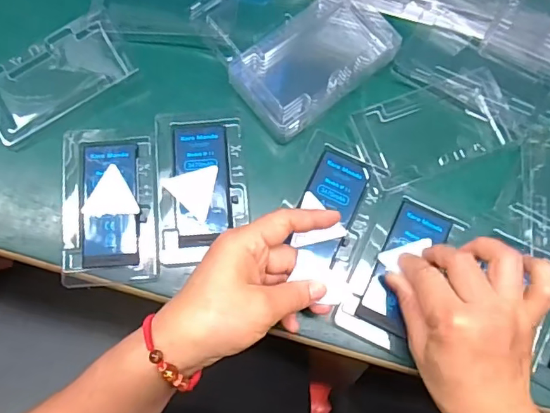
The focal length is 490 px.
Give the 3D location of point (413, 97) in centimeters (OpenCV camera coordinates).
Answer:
(11.9, -9.4, 42.4)

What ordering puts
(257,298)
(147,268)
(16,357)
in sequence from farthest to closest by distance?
(16,357), (147,268), (257,298)

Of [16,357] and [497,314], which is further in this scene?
[16,357]

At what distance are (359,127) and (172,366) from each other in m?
0.241

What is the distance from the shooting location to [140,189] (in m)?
0.401

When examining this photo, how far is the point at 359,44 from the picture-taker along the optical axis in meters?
0.421

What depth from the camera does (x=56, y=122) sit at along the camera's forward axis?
0.411m

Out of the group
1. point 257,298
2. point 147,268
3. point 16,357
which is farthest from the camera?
point 16,357

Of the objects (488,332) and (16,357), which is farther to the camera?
(16,357)

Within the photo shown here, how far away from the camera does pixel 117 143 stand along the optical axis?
0.410 meters

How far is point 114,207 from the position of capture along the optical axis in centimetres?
39.4

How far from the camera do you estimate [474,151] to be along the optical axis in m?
0.400

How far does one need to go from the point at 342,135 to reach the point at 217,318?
19.7 centimetres

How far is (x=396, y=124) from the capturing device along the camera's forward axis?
419 millimetres

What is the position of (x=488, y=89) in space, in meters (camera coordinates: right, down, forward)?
(0.184, -0.100, 0.424)

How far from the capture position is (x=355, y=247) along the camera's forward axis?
0.394 meters

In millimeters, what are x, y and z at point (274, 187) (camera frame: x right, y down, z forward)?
(-1, -16, 406)

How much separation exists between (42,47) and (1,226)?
15.5 cm

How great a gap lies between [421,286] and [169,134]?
0.231 m

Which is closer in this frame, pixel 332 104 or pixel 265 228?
pixel 265 228

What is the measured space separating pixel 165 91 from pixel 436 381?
1.013 feet

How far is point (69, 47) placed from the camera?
423mm

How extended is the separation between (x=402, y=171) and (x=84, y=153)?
0.260m
